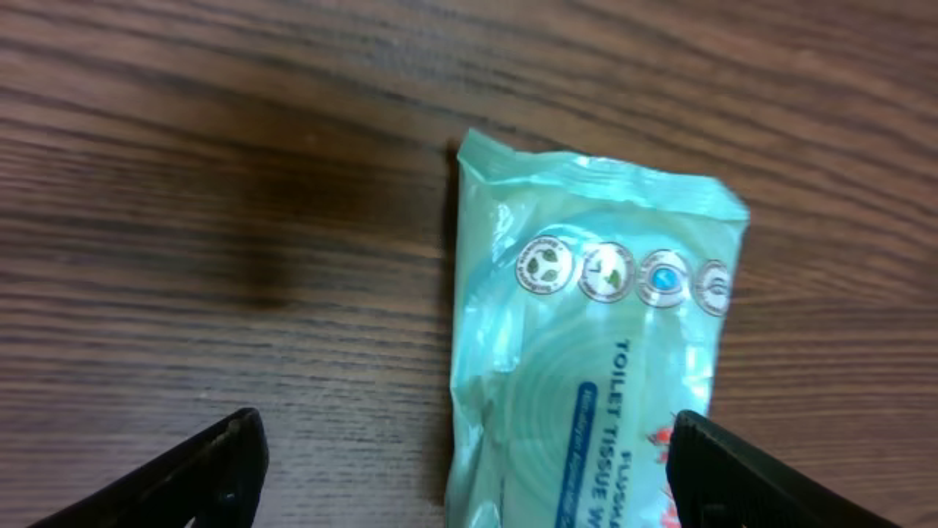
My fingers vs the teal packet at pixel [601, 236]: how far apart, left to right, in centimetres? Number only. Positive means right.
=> 3.3
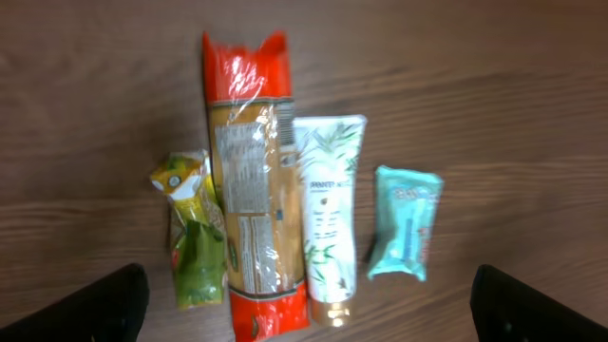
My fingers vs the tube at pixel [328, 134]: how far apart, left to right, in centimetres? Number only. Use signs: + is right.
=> 2.3
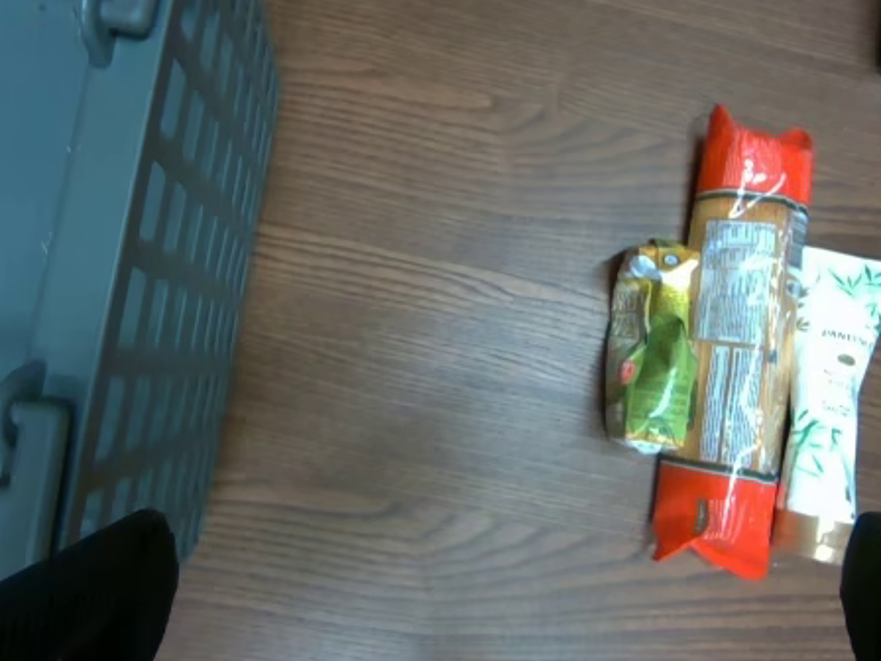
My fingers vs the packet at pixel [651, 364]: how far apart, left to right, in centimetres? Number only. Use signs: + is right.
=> 9.2
